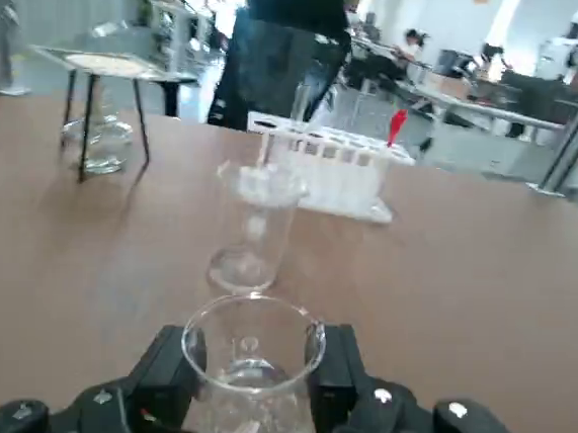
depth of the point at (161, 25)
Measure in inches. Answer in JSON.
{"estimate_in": 193.7}
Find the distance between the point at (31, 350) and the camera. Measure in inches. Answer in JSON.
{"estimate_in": 9.9}
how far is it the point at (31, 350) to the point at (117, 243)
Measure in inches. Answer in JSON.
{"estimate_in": 5.3}
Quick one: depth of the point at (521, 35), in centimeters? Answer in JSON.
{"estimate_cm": 441.7}
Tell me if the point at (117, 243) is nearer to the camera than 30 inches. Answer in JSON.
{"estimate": true}
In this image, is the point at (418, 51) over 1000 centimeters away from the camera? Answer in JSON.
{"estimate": false}
